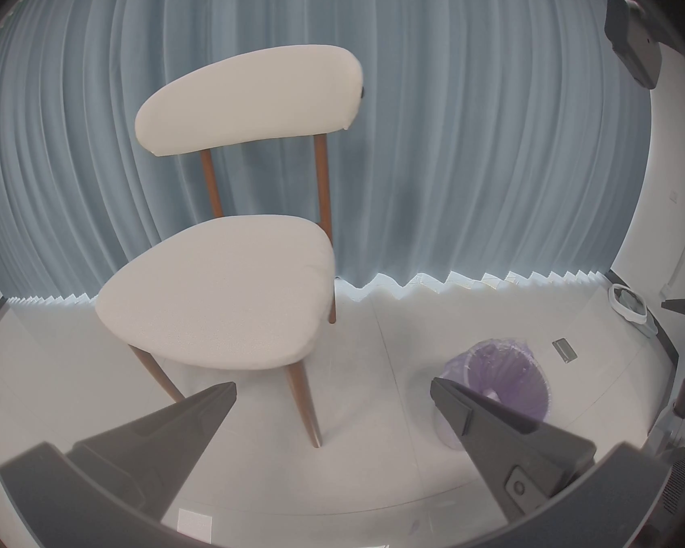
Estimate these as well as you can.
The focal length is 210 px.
What's the depth of the spot at (240,344) in this frame (mm)?
=> Approx. 185 mm
i need the depth for the spot at (282,310)
In mm, please.
=> Approx. 220 mm
distance from camera to the spot at (464,175) (mm)?
=> Approx. 691 mm
Can you tell if the spot at (195,341) is more than 300 mm away from the camera? (yes/no)
=> No
Looking at this photo, what's the depth of the spot at (429,237) (mm)?
=> Approx. 885 mm
How much is the distance from the spot at (202,301) to the spot at (195,341) (mm)?
=> Approx. 58 mm
